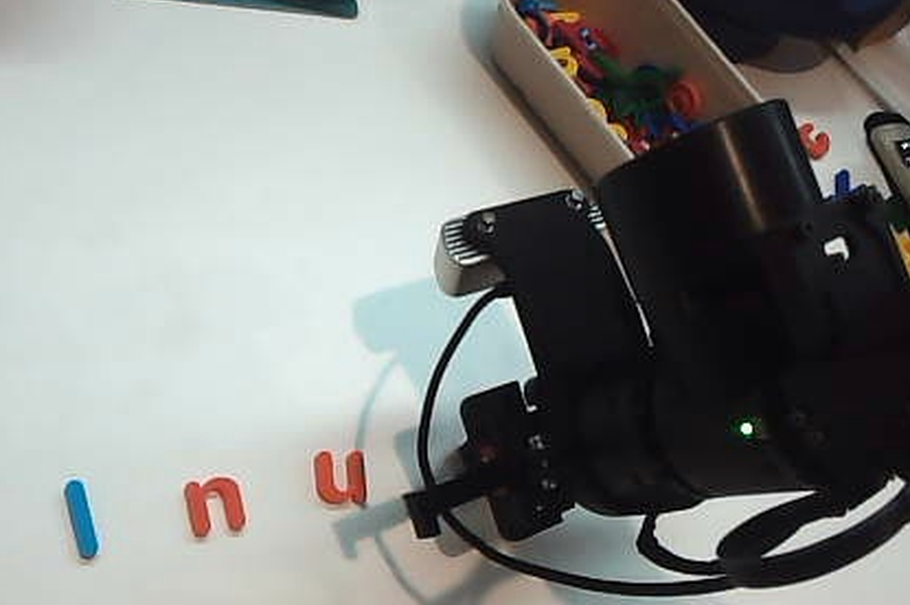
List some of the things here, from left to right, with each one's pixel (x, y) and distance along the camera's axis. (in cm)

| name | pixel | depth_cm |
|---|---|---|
| red letter n | [196, 494] | 41.9 |
| red letter n | [327, 489] | 44.1 |

